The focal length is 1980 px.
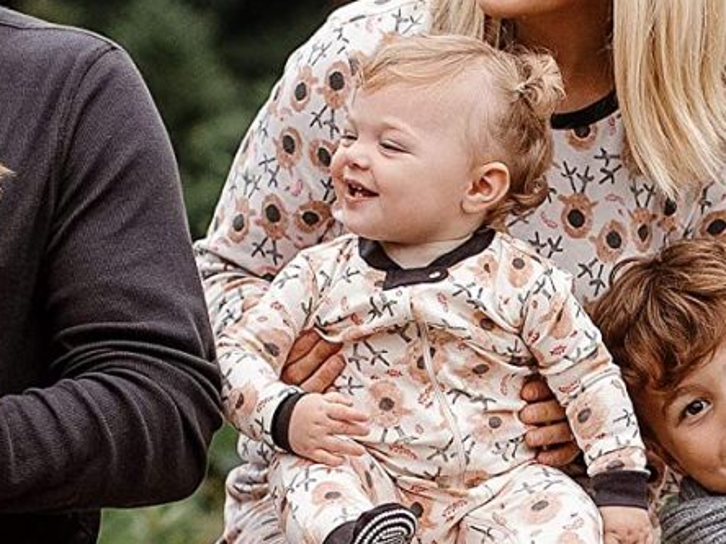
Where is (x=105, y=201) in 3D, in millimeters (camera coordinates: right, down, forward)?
(-409, -111, 3120)

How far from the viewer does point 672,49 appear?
11.2ft

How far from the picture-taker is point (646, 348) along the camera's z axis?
3321 millimetres

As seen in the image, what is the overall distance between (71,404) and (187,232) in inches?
15.2

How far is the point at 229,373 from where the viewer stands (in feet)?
10.8

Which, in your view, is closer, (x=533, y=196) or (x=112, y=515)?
(x=533, y=196)

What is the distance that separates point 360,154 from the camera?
3198 mm

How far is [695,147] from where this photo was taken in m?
3.41

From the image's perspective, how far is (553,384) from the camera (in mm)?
3210

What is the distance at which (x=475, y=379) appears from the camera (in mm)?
3193

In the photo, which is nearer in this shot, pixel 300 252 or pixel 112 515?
pixel 300 252

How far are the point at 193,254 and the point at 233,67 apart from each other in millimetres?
13745

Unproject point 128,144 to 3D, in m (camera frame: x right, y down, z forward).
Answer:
(-0.38, -0.20, 3.16)

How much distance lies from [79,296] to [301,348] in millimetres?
418

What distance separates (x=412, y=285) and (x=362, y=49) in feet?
1.86

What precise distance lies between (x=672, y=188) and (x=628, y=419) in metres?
0.45

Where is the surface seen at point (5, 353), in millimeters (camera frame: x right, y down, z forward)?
(-565, 130, 3104)

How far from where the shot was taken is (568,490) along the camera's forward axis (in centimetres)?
313

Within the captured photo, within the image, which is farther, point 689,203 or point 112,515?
point 112,515

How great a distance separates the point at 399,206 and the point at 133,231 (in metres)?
0.43

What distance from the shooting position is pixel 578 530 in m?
3.06
